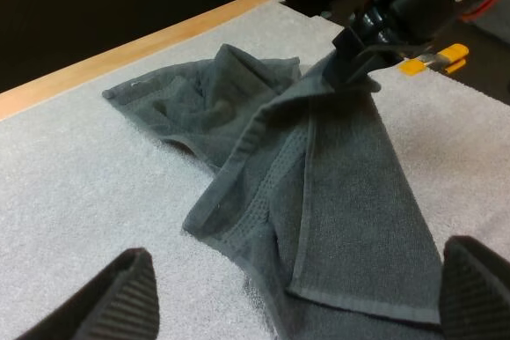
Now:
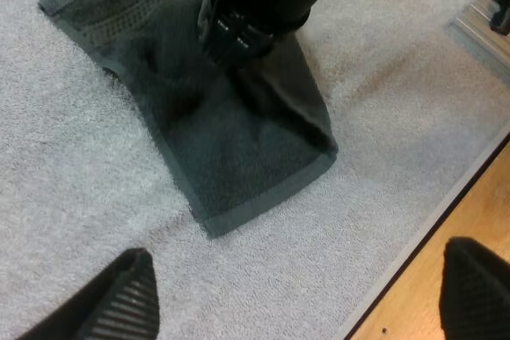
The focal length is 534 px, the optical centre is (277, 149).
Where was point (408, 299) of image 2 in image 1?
out of view
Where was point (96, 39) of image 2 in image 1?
[230, 244]
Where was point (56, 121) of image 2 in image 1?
[203, 327]
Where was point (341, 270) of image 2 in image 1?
out of view
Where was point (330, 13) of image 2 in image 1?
[438, 184]
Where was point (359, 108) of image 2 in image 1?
hidden
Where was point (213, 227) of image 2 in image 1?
out of view
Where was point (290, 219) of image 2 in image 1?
out of view
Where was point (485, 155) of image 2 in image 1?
out of view
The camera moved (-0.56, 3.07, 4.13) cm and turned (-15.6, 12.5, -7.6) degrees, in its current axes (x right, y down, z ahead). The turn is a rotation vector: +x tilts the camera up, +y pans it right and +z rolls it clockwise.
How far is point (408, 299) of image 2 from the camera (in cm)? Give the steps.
Match in image 1: out of view, so can't triangulate
Depth by eye ~ 41.1 cm
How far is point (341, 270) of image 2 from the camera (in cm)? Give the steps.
Match in image 1: out of view, so can't triangulate
Depth by eye ~ 40.7 cm
